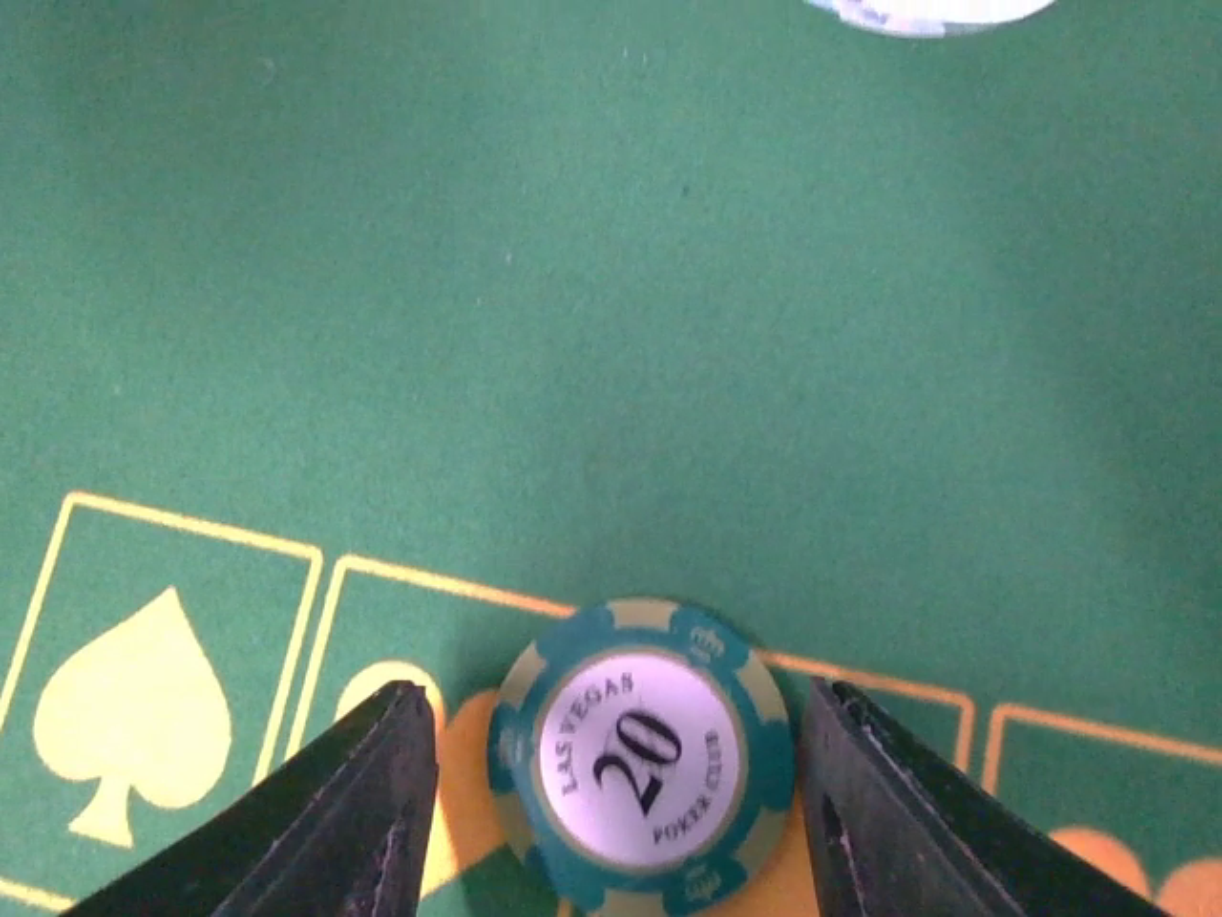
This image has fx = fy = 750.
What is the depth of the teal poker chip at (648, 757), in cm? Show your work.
Real size ≈ 4.0 cm
Edge pixels: (487, 757), (793, 757)
Size in pixels = 793 − 487 = 306 px
Depth = focal length × real size ÷ size in pixels = 750 × 4.0 ÷ 306 = 9.8 cm
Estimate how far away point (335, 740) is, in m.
0.074
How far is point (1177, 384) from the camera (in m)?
0.100
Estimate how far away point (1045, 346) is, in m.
0.103
